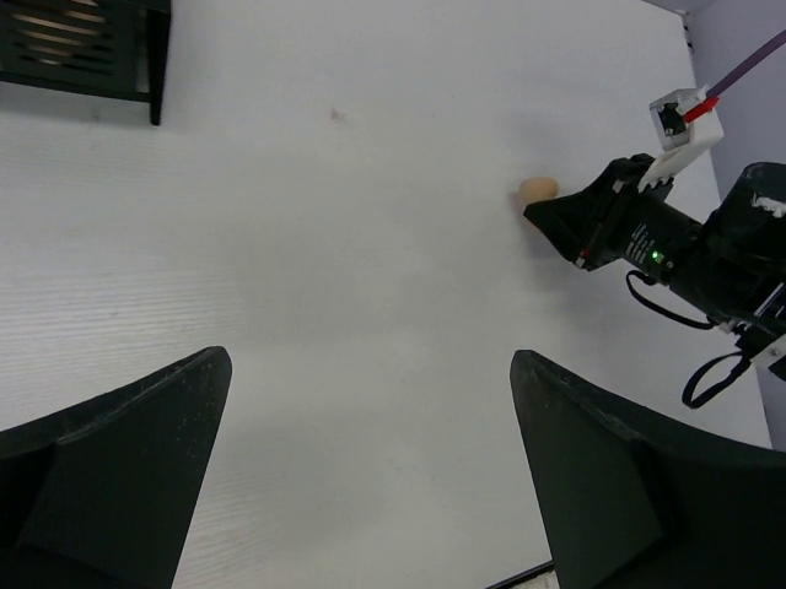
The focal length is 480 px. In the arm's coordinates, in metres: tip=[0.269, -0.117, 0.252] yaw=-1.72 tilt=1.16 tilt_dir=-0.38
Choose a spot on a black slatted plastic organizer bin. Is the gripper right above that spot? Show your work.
Black slatted plastic organizer bin: pixel (69, 46)
Where the gripper would land: (230, 386)
Error right in the image ≈ -0.120 m
Error up in the image ≈ 0.191 m
Image right, in the arm's axes = (cos(yaw), sin(yaw)) = (cos(-1.72), sin(-1.72)) = (-0.149, -0.989)
Image up, in the arm's axes = (-sin(yaw), cos(yaw)) = (0.989, -0.149)
Move = error right * image right + error up * image up = -0.120 * (-0.149, -0.989) + 0.191 * (0.989, -0.149) = (0.207, 0.090) m
Target = tip + move = (0.269, -0.117) + (0.207, 0.090) = (0.476, -0.027) m
Distance to move = sqrt(0.207^2 + 0.090^2) = 0.226 m
Lined up (within 0.02 m)? 0.226 >= 0.02, so no
